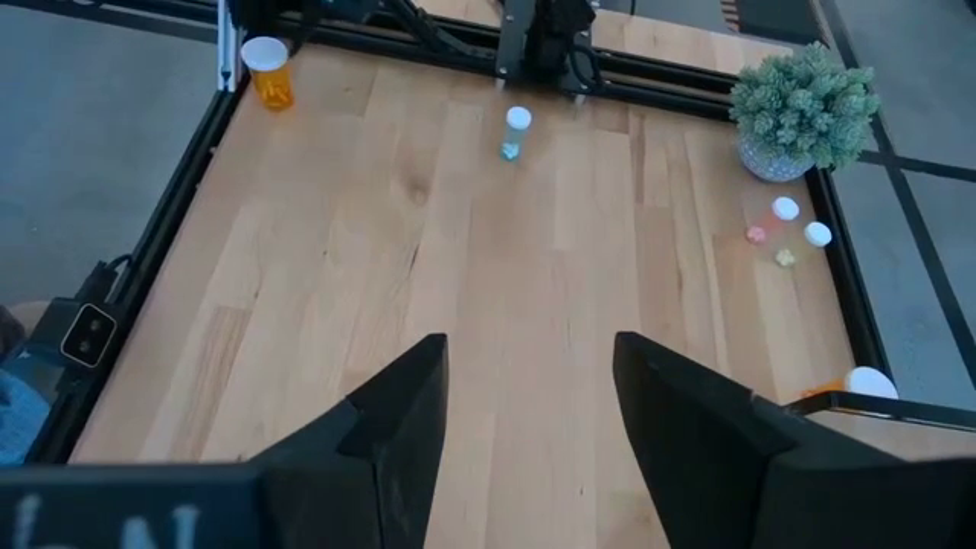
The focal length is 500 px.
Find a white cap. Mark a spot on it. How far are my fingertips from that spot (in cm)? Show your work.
Where the fingertips would meet: pixel (535, 359), depth ≈ 10.9 cm
White cap: pixel (263, 51), depth ≈ 51.9 cm
Forward = object depth − fingertip depth = 51.9 − 10.9 = 41.0 cm
Right of the fingertips ≈ -24.8 cm
Down from the fingertips ≈ -25.5 cm
Total distance = √(forward² + right² + down²) = √(41.0² + (-24.8)² + (-25.5)²) = 54.3 cm
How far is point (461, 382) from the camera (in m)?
0.454
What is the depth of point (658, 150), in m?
0.629
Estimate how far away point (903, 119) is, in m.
2.101
